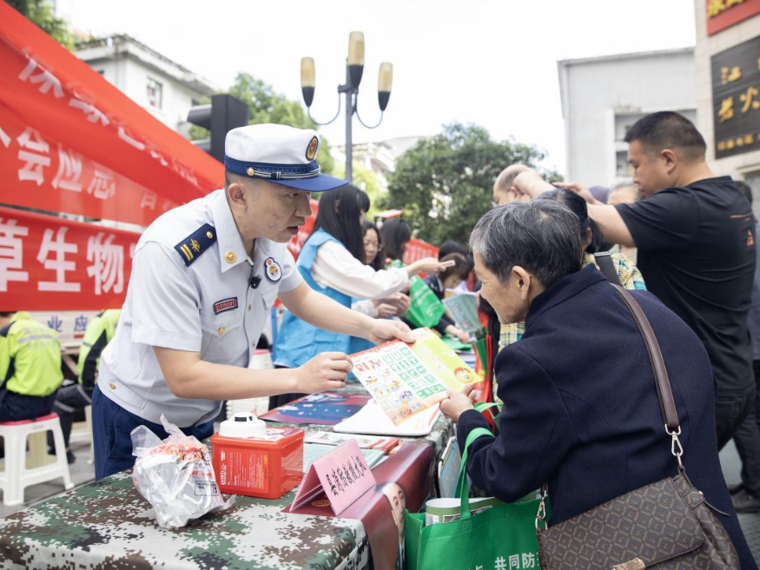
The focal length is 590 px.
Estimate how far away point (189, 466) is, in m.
1.181
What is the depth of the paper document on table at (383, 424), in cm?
195.1
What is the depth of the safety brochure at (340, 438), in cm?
180.5
